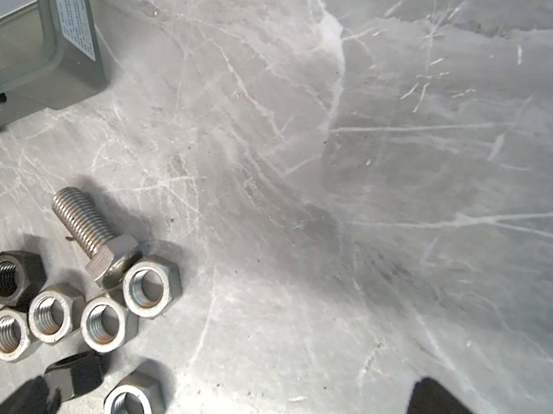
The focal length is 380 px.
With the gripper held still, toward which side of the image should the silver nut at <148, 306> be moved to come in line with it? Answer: Right
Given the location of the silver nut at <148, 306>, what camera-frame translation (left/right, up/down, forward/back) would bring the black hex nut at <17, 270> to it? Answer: Right: 7.5 centimeters, down: 0.9 centimeters and back: 2.8 centimeters
